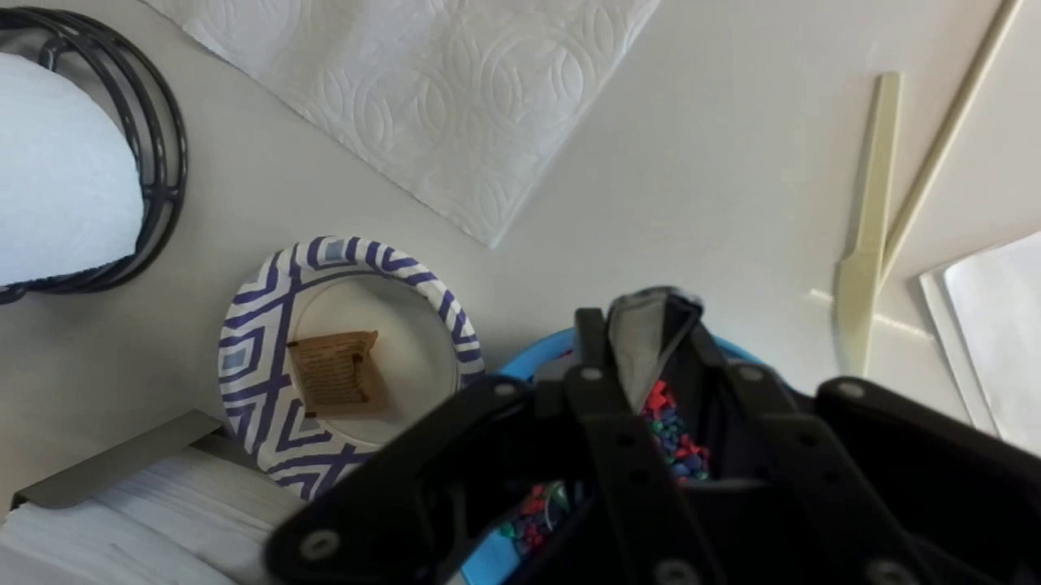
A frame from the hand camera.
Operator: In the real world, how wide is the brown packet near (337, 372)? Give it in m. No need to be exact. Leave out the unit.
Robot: 0.05
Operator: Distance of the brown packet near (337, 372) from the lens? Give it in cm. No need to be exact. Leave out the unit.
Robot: 33
